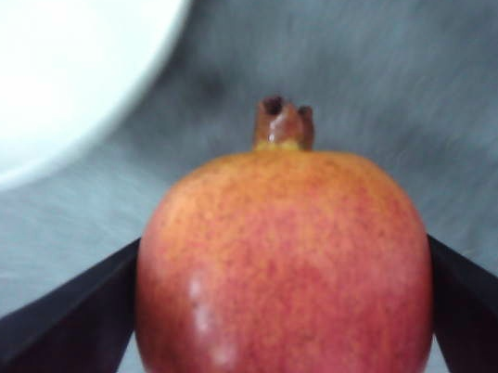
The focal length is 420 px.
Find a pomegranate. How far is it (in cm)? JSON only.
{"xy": [284, 252], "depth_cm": 8.0}
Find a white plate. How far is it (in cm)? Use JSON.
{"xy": [62, 39], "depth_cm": 16.0}
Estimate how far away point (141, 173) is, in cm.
17.0
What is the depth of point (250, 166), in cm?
9.4
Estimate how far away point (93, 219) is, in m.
0.17
